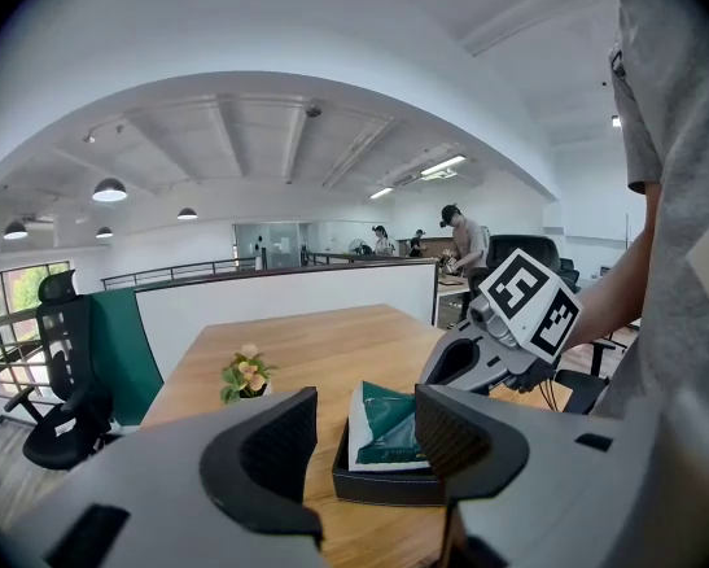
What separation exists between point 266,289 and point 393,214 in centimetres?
599.0

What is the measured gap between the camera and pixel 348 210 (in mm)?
5707

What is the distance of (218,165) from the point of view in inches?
166.29

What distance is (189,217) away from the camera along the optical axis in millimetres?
4232

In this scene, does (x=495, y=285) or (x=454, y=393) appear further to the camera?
(x=495, y=285)

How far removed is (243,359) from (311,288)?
69.2cm

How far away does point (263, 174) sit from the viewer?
17.380 feet

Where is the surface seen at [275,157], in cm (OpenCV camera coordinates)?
(-210.4, -333.5, 450.2)

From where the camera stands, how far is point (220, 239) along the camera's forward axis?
5.35 metres

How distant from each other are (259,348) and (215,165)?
19.421 ft

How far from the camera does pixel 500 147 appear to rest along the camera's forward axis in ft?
5.12

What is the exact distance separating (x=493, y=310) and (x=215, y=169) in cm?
660.3

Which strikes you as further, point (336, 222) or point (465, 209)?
point (336, 222)

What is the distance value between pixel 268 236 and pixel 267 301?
17.802 ft

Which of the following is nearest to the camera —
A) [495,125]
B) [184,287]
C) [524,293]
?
[524,293]

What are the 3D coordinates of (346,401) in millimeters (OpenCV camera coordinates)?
(-20, 270, 409)

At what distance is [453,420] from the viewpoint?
0.07 metres

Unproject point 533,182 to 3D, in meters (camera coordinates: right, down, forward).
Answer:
(2.588, -1.515, 2.046)

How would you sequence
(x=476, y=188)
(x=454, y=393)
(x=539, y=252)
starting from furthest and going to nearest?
(x=476, y=188) → (x=539, y=252) → (x=454, y=393)

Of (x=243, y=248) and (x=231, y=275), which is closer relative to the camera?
(x=231, y=275)

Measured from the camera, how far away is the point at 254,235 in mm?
5587

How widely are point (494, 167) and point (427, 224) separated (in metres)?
2.29

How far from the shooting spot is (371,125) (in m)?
3.18
